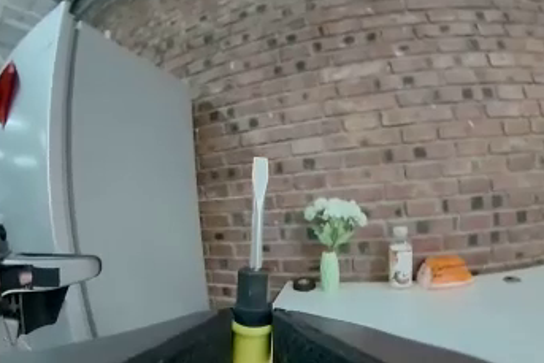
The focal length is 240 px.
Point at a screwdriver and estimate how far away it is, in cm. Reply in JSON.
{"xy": [252, 316], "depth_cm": 10.3}
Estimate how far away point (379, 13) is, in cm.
66.1
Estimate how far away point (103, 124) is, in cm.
49.0
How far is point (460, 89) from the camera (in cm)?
59.5
